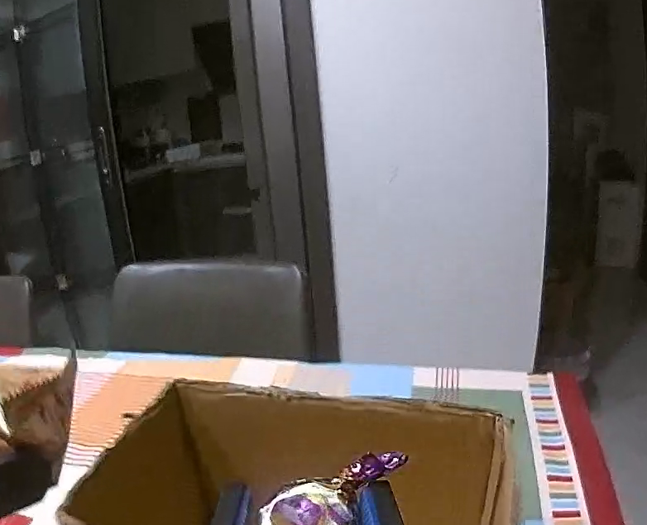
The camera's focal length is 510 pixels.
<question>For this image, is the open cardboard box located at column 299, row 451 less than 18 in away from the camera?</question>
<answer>yes</answer>
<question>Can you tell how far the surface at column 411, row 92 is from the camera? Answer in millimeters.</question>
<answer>1265 mm</answer>
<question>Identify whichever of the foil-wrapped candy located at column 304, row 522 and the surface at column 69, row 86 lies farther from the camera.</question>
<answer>the surface at column 69, row 86</answer>
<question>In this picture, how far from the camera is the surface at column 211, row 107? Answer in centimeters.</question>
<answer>337.5 cm</answer>
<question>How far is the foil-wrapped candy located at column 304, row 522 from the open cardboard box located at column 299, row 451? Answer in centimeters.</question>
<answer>24.4 cm</answer>
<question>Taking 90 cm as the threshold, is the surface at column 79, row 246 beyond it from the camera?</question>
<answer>yes</answer>
